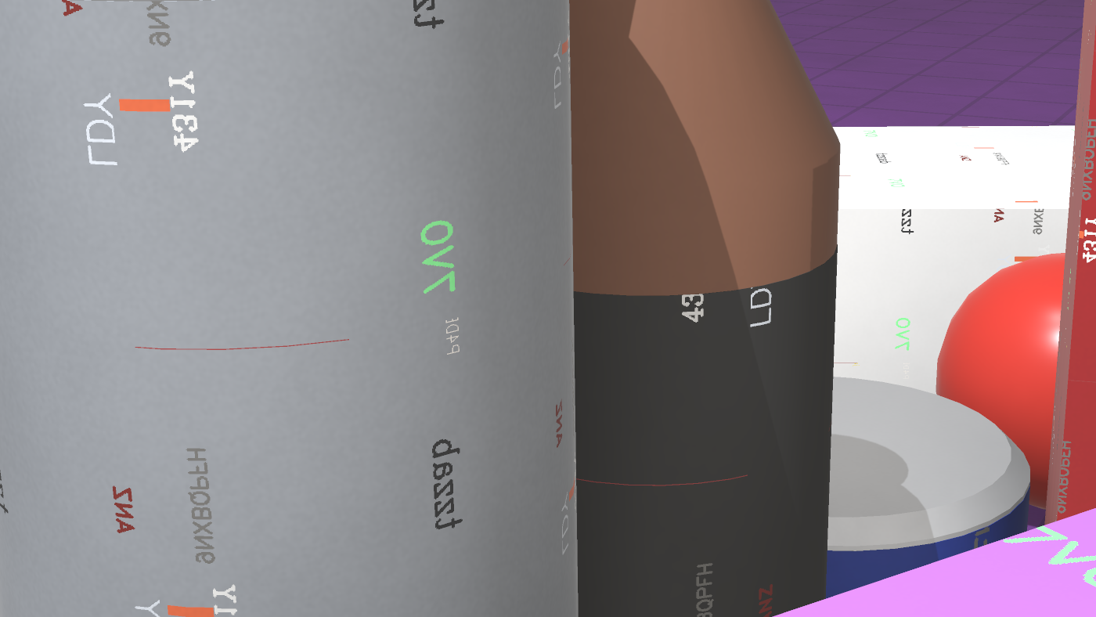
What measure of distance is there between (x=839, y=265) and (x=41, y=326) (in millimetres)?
295

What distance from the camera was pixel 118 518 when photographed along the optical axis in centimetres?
19.2

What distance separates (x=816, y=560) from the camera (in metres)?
0.281

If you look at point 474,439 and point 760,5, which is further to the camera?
point 760,5

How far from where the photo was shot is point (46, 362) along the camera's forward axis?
0.625ft

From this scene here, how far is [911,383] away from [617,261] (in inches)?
9.05

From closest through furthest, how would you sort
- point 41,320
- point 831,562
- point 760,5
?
point 41,320 < point 760,5 < point 831,562

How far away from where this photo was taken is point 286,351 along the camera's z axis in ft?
0.606

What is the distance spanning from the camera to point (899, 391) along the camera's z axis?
15.27 inches

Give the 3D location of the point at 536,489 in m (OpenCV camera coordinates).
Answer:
(-0.001, 0.022, 0.210)

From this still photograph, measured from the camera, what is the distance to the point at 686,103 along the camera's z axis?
0.249 metres

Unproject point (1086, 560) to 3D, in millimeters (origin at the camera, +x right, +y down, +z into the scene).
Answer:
(73, 34, 236)

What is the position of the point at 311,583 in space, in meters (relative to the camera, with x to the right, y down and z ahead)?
(-0.026, 0.031, 0.193)

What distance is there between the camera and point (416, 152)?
0.184 meters

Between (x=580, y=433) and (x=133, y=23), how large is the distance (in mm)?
109

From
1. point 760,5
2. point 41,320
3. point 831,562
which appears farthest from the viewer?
point 831,562

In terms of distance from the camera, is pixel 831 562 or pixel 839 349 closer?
pixel 831 562

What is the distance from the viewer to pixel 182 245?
7.11 inches

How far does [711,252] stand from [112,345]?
0.315 feet

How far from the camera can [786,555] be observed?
0.273 meters

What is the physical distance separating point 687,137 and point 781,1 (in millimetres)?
1003

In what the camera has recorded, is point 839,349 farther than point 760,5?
Yes
